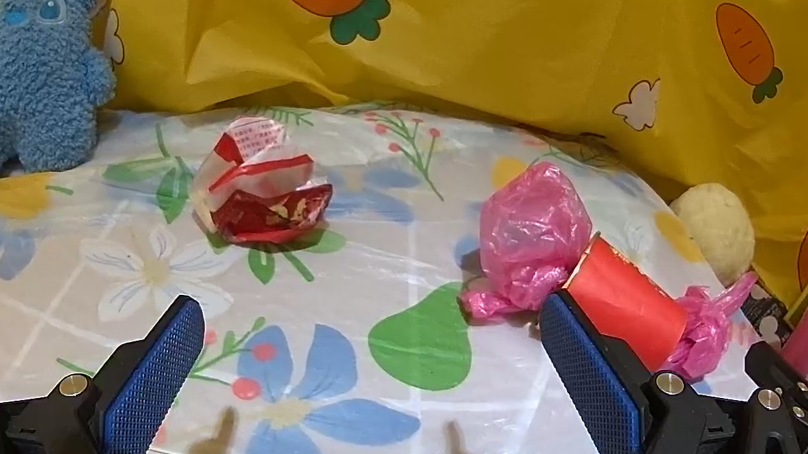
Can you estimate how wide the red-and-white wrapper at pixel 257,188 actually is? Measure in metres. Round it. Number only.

0.08

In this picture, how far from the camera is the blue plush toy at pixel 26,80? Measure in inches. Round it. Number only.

10

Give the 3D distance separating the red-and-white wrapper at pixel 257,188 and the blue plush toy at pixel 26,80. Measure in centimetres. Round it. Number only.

23

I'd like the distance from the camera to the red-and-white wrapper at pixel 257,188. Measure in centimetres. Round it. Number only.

24

